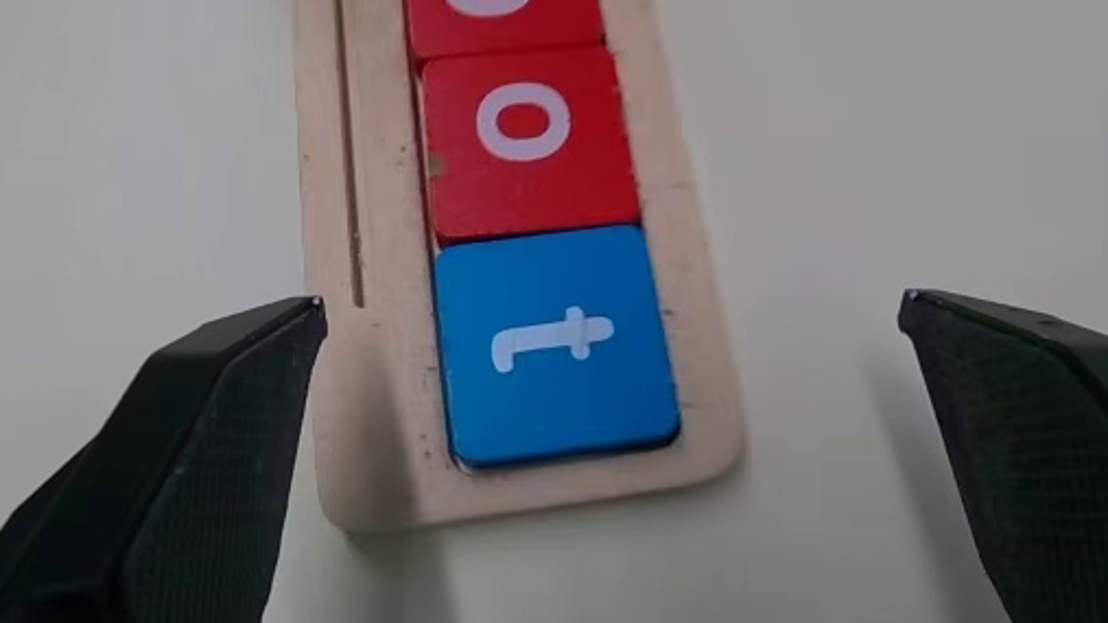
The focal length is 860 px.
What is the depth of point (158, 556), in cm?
6.1
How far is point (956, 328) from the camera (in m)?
0.091
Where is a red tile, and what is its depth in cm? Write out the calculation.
Pixel: (525, 127)
Edges: (428, 153), (623, 130)
Size in the image = sqrt((623 - 428)^2 + (153 - 130)^2) = 196 px
Real size: about 2.9 cm
Depth = focal length * real size / size in the image = 860 * 2.9 / 196 = 12.7 cm
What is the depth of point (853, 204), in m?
0.134
